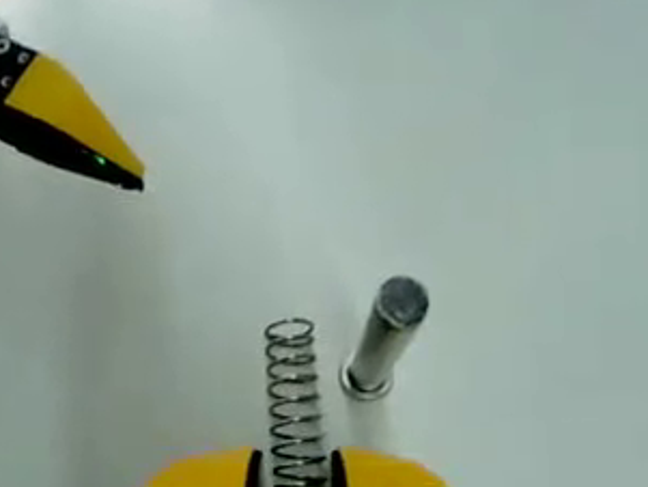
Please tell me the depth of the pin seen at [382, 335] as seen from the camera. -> around 10 centimeters
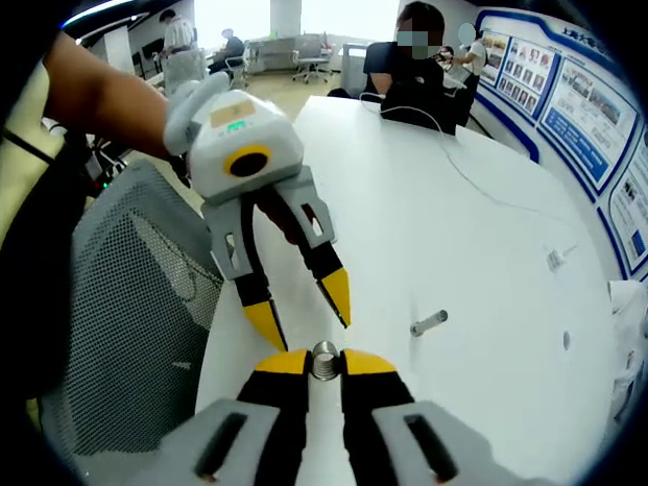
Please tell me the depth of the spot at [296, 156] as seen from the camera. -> around 13 centimeters
